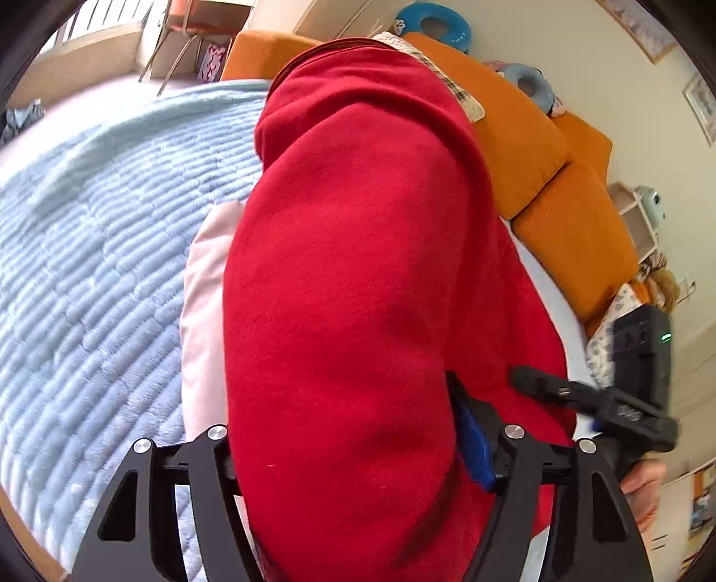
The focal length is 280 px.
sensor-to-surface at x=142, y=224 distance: 7.8 inches.
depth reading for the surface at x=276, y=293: 3.0 inches.
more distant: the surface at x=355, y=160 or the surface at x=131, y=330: The surface at x=131, y=330.
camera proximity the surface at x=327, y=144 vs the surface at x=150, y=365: The surface at x=327, y=144.
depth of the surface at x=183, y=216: 9.0 inches.
